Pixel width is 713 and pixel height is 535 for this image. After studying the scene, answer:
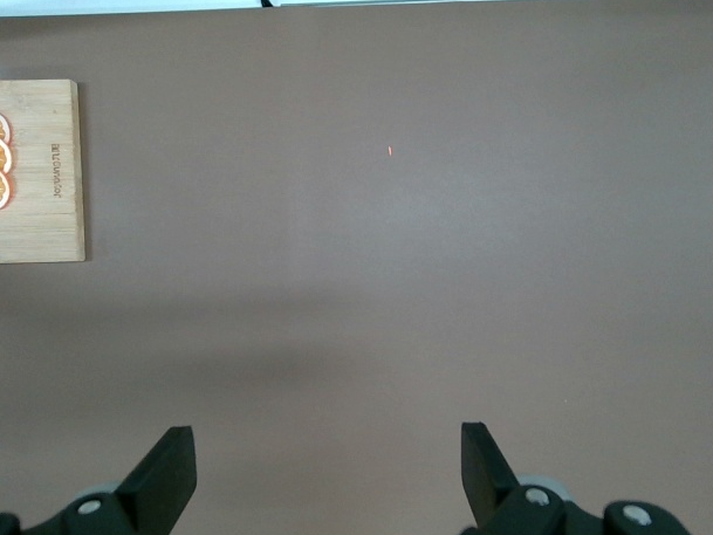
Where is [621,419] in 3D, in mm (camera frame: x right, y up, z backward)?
(357, -205, -603)

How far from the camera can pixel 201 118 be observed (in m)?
0.60

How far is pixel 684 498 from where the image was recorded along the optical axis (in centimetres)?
60.6

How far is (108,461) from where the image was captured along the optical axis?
615 mm

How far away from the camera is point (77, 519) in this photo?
0.10 m

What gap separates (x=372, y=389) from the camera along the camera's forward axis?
0.61m

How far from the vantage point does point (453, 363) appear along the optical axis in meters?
0.60

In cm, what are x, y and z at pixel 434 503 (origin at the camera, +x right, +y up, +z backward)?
(10.7, -32.1, -61.0)

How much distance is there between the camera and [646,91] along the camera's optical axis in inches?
23.11

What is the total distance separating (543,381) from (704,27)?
1.662 ft

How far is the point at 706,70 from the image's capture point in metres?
0.58

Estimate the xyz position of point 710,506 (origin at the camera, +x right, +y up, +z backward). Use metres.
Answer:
(0.478, -0.323, -0.605)

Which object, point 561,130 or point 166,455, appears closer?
point 166,455

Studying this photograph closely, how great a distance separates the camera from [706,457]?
60.3 centimetres

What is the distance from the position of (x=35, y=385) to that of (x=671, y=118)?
0.92 m

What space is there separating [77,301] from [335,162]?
39.4 centimetres

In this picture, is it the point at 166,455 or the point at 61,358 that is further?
the point at 61,358

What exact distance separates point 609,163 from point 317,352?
0.46 metres

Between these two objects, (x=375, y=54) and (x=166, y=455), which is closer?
(x=166, y=455)

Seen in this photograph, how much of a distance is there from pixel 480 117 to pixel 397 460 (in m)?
0.47

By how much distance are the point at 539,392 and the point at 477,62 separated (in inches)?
17.53
